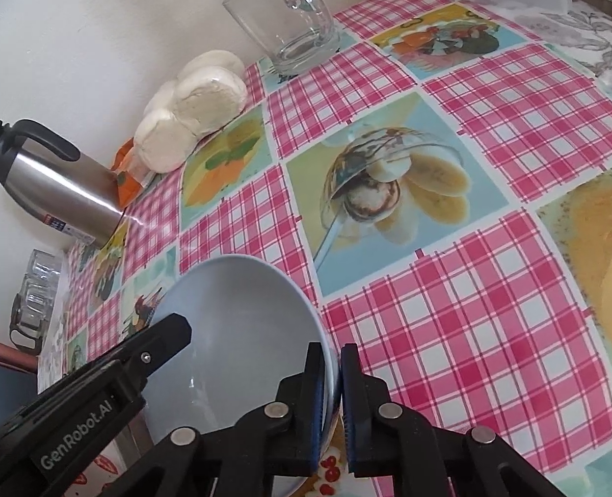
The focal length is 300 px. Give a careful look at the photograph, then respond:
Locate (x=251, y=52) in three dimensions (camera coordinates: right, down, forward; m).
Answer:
(-0.089, -0.305, 0.392)

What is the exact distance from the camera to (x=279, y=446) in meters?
0.06

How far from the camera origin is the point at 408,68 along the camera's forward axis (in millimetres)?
203

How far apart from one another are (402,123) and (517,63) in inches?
4.48

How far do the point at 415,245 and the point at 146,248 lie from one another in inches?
11.02

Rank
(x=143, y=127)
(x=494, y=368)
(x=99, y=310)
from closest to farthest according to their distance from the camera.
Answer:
(x=494, y=368), (x=143, y=127), (x=99, y=310)

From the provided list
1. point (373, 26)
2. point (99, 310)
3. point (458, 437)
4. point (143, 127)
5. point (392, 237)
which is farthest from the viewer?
point (99, 310)

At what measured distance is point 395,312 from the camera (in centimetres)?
14.0

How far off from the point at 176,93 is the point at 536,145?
32.8cm

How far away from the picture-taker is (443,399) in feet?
0.36

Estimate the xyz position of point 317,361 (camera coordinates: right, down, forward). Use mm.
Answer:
(4, 38, 98)

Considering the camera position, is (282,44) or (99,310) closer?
(282,44)

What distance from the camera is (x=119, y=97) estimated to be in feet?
1.27

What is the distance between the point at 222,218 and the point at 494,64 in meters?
0.25

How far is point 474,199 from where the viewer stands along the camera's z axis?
139 mm

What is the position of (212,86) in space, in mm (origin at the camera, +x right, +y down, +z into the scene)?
(-98, -167, 268)

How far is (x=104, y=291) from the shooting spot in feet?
1.12

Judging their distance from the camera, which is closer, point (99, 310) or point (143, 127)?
point (143, 127)

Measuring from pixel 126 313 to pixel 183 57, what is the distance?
0.38 m

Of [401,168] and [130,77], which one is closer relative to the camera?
[401,168]

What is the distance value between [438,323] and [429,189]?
0.243 feet

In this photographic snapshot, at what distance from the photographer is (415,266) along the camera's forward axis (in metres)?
0.14

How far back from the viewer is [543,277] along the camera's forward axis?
0.347 feet
